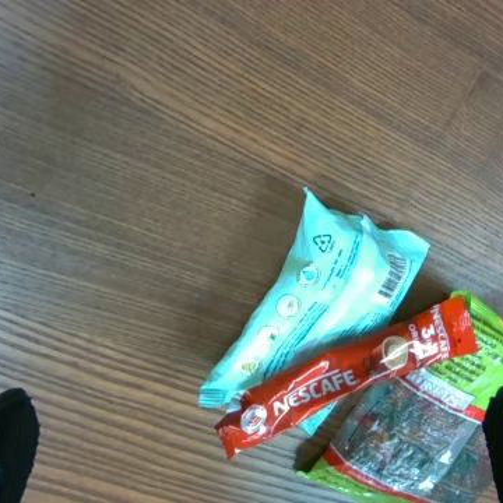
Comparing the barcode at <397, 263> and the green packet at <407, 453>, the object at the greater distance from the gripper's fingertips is the green packet.
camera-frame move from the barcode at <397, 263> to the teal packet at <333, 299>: 3.6cm to the left, 1.8cm down and 1.1cm back
